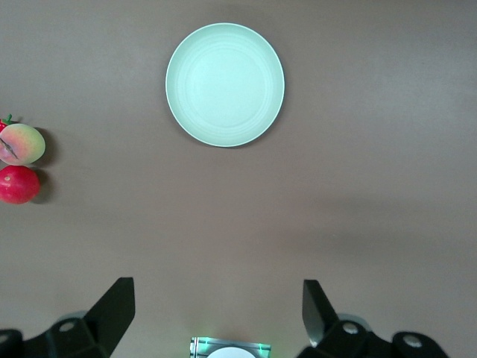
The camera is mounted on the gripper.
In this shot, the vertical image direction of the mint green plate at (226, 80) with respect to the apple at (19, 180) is up.
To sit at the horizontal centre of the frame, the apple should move right.
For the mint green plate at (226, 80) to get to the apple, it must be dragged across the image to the left.
